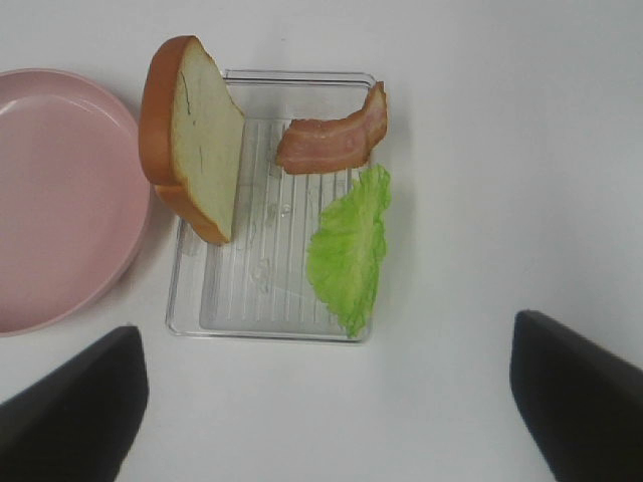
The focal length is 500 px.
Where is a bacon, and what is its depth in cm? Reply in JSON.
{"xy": [315, 146], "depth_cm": 39.8}
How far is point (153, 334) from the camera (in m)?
0.372
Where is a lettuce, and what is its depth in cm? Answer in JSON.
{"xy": [347, 250], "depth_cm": 36.0}
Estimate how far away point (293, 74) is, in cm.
38.2
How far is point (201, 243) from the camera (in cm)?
38.7
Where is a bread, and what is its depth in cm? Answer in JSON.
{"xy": [191, 126], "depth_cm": 29.3}
